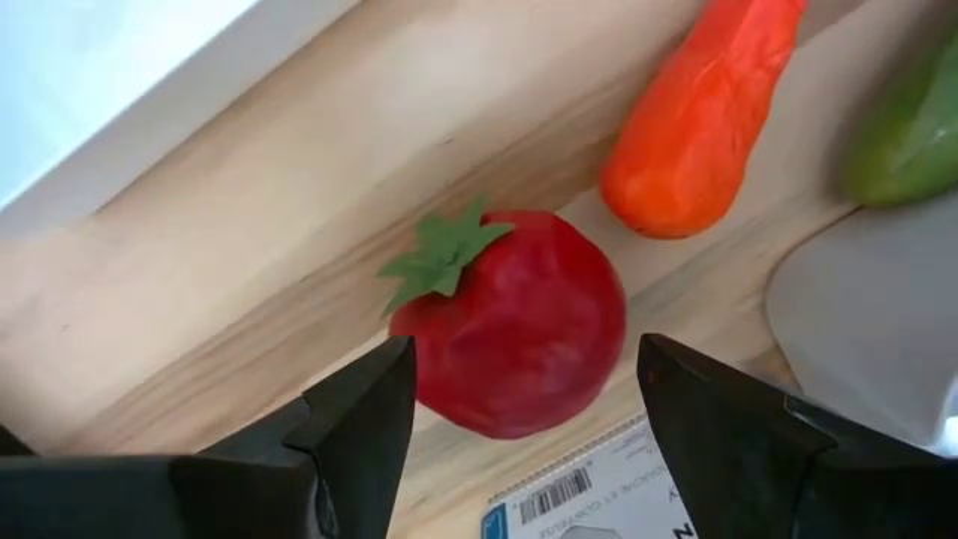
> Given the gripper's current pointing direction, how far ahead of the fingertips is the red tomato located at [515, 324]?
Something like 1.6 centimetres.
